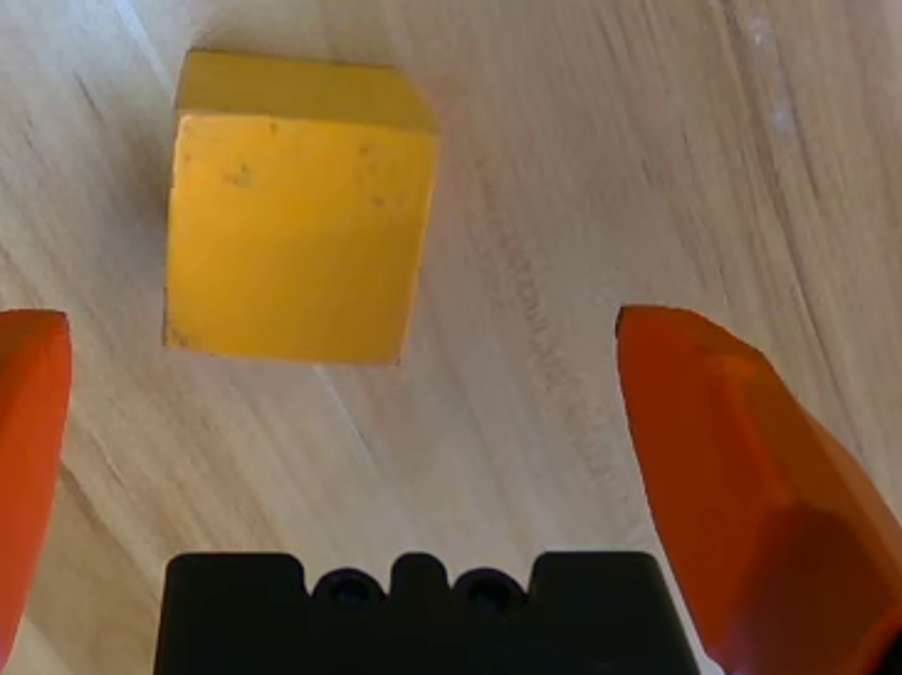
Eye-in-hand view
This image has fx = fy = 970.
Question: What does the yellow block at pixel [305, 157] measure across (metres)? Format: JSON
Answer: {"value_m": 0.038}

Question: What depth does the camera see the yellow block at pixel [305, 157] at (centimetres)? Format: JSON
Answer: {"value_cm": 14.1}

